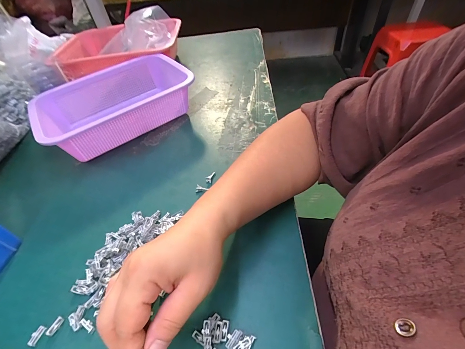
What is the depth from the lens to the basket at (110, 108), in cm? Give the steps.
Edge pixels: (33, 137), (193, 76)
Real size parallel to the image plane ~ 32.0 cm
Apparent size = sqrt((193 - 33)**2 + (137 - 76)**2) = 171 px
Focal length ~ 240 px
Distance = focal length * real size / apparent size = 240 * 32.0 / 171 = 44.9 cm
